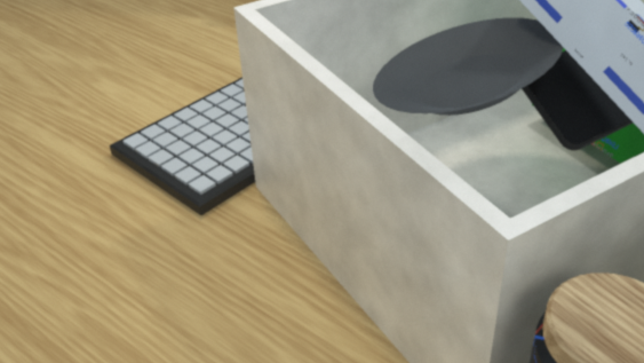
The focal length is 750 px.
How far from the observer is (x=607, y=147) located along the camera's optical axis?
64.1 cm

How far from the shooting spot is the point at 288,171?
1.911 feet

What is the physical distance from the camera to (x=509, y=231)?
1.182 ft

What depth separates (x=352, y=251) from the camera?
528mm

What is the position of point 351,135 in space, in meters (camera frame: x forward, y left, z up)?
(0.465, -0.019, 0.028)

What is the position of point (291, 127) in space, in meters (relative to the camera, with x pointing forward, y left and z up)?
(0.547, 0.022, 0.039)

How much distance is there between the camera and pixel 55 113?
77.1 centimetres

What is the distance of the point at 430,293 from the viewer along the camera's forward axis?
1.466 ft

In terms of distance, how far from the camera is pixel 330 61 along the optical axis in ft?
2.04

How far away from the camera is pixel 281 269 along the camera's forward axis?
586 millimetres

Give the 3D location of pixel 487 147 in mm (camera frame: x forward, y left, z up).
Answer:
(694, -155, 32)

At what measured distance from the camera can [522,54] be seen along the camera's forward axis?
563 mm
